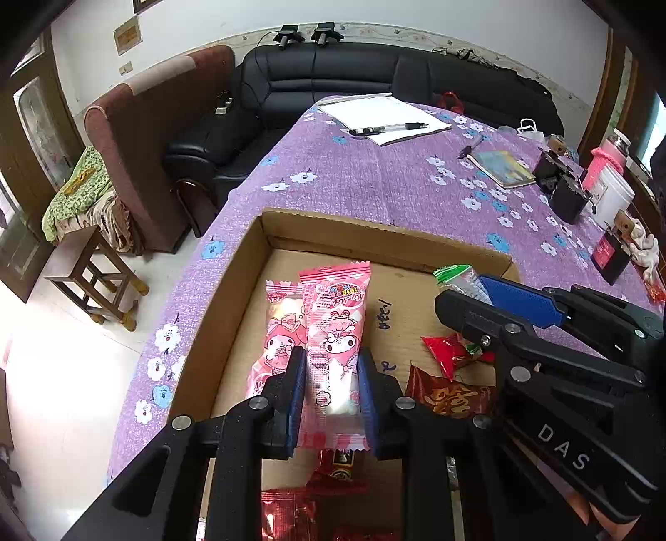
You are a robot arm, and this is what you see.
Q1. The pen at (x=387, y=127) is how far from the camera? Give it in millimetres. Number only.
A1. 334

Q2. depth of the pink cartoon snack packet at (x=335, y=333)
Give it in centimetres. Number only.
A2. 11.9

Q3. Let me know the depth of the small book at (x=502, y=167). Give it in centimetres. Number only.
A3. 29.4

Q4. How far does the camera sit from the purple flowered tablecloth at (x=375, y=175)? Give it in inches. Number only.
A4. 10.5

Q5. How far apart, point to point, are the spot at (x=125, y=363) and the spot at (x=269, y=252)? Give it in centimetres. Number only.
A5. 120.5

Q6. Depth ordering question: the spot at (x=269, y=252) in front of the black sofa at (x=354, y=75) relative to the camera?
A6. yep

